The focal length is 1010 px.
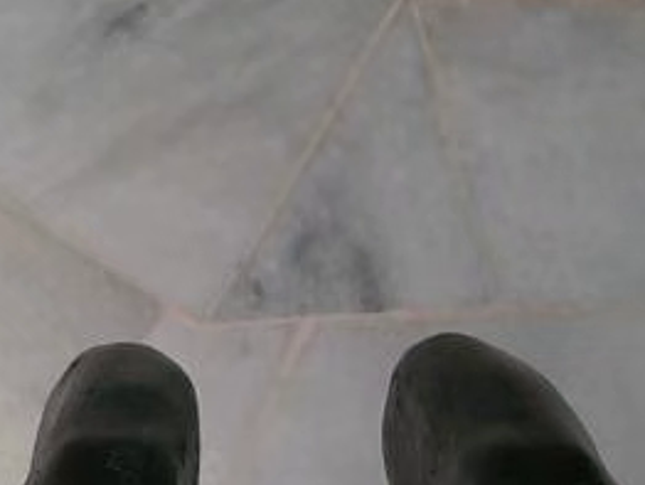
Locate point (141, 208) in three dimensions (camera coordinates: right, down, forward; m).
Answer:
(-0.128, -0.024, 0.694)

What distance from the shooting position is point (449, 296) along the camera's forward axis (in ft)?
2.240

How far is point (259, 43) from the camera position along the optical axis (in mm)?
710

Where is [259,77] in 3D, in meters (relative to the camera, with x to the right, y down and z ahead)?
(-0.046, -0.114, 0.706)

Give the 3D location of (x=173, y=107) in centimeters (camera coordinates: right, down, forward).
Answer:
(-10.7, -9.5, 70.4)

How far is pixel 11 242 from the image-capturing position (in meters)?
0.695

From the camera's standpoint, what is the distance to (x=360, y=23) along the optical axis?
0.711 metres

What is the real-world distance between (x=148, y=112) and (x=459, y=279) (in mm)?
245

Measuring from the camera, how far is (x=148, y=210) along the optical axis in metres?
0.694

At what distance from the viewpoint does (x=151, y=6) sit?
715 millimetres

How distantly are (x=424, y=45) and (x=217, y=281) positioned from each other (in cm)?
21.6

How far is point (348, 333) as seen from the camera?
2.230ft

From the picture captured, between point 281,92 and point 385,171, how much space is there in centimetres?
9.1

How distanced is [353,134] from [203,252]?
131 mm

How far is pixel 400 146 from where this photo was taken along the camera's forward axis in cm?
69.8

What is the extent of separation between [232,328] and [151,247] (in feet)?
0.265

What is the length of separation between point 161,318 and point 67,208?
10.4 cm

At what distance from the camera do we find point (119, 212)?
0.695m
